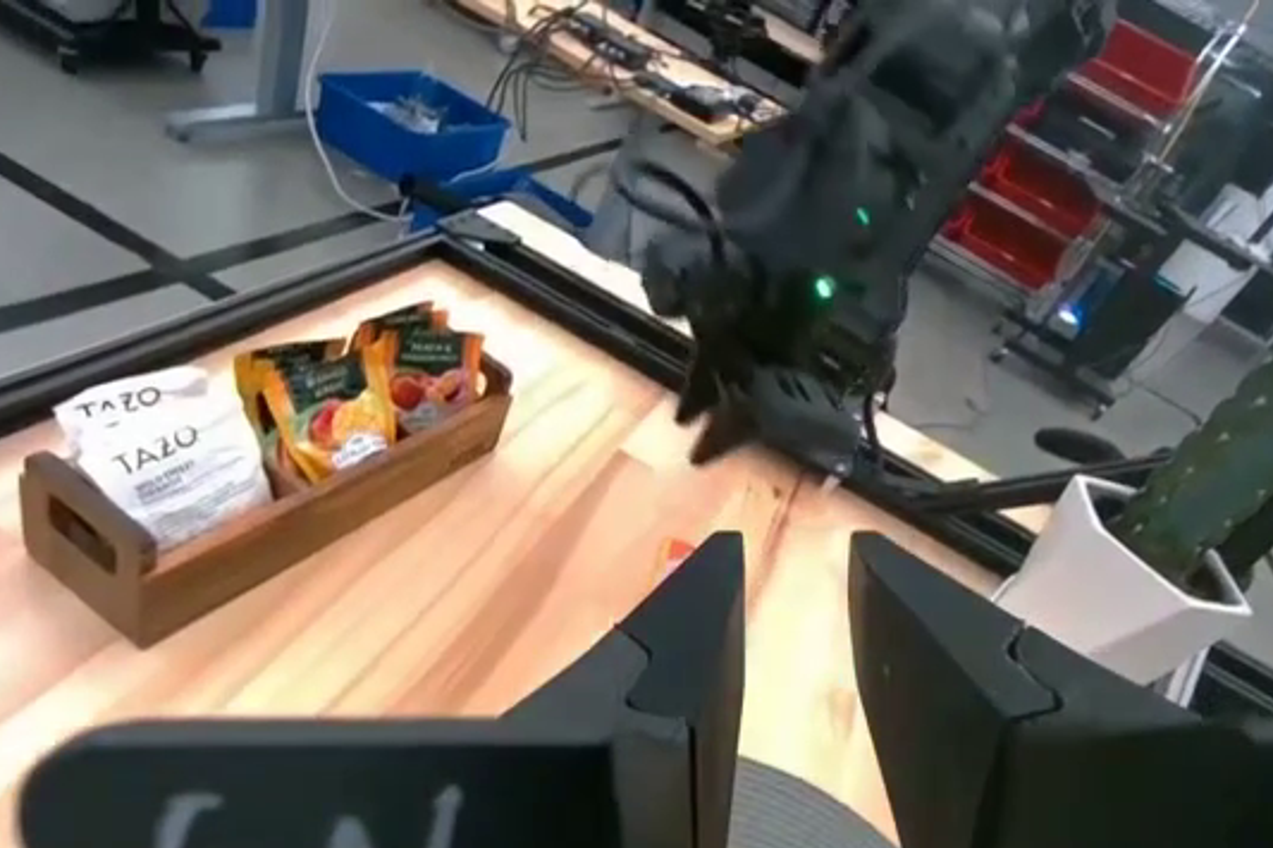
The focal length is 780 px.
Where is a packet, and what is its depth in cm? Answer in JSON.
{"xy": [328, 397], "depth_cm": 42.1}
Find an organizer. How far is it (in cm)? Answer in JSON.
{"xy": [397, 151], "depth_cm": 262.8}
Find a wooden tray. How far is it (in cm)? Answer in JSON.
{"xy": [154, 588], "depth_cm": 32.9}
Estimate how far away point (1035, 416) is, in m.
3.515
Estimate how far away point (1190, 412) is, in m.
4.423
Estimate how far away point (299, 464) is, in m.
0.411
